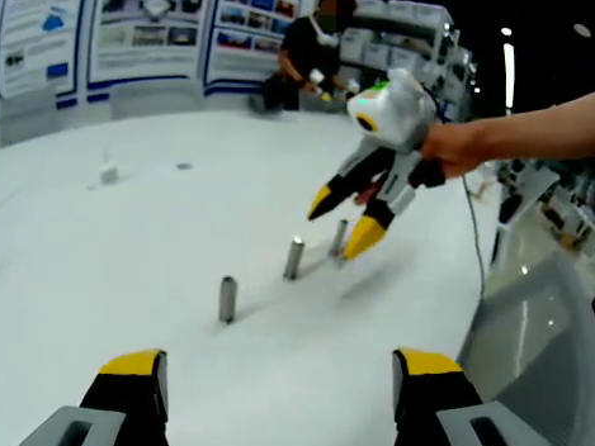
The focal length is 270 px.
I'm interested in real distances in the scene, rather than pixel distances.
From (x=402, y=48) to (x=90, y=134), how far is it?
2596 mm

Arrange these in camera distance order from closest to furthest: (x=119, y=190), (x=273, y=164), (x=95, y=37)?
(x=119, y=190) < (x=273, y=164) < (x=95, y=37)

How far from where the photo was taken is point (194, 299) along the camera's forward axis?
0.869ft

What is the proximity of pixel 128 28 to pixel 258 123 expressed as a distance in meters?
1.510

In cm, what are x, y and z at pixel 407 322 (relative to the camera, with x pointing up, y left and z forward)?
(-12.2, -13.9, 29.9)

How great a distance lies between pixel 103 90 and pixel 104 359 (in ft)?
6.931

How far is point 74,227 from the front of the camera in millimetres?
300

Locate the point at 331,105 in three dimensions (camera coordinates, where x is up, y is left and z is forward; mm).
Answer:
(804, -245, 1720)

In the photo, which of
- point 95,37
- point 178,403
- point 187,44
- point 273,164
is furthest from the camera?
point 187,44

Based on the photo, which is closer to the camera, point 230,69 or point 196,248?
point 196,248

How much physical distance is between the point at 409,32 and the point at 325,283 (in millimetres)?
2880

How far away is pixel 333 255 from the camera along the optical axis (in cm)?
38.3

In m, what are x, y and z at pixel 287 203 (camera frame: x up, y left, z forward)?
(0.036, 0.018, 0.488)

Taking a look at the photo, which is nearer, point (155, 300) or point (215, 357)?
point (215, 357)

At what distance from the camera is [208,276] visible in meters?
0.299

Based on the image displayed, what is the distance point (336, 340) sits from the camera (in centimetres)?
26.1

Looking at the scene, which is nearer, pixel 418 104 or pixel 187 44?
pixel 418 104

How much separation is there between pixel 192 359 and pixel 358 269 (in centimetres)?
24.9

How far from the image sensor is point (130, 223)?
0.343 metres

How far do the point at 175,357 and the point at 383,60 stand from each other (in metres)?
2.837

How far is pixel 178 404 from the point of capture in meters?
0.166

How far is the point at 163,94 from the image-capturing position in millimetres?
924

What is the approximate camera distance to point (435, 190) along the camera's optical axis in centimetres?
77.5
